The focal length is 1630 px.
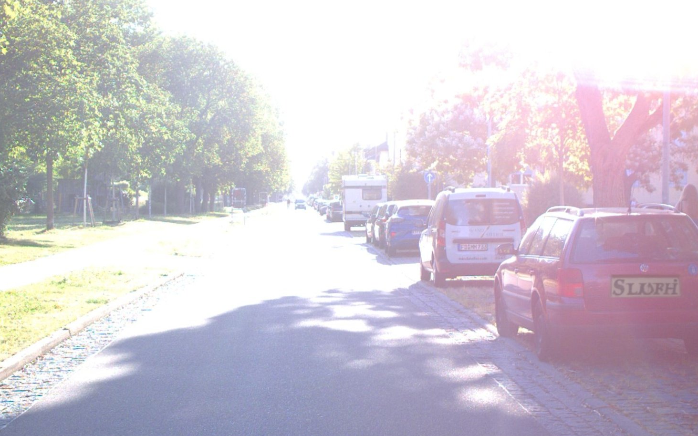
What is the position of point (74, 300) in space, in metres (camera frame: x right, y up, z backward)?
(-3.95, -1.17, -23.40)

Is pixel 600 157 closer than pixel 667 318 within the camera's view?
No

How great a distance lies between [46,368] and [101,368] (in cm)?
56

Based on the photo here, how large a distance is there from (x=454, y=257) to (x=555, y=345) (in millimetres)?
13398

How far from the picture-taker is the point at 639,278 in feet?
49.5

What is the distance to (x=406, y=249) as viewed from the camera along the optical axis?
1770 inches

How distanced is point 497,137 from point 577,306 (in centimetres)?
4809

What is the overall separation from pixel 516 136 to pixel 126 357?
1529 inches

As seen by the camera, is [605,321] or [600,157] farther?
[600,157]

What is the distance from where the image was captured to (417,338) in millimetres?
18657

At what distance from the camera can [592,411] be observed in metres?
12.7

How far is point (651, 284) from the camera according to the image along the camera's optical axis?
15068mm

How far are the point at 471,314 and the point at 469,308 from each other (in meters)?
1.23

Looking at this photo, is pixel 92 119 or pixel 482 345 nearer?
pixel 482 345

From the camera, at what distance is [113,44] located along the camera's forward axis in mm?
55638

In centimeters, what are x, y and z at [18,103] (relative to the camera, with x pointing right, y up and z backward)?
(-896, 309, -4421)

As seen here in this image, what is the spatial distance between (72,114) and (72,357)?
95.5 ft

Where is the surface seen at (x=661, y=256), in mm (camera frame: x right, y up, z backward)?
(2913, -355, -15285)

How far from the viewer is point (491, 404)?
42.3 ft

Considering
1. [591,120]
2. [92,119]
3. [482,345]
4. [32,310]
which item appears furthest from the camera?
[591,120]

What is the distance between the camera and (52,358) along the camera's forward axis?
631 inches

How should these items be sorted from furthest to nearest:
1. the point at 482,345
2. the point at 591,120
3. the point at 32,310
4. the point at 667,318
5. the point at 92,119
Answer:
1. the point at 591,120
2. the point at 92,119
3. the point at 32,310
4. the point at 482,345
5. the point at 667,318

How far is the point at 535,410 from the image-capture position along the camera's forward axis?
12650mm
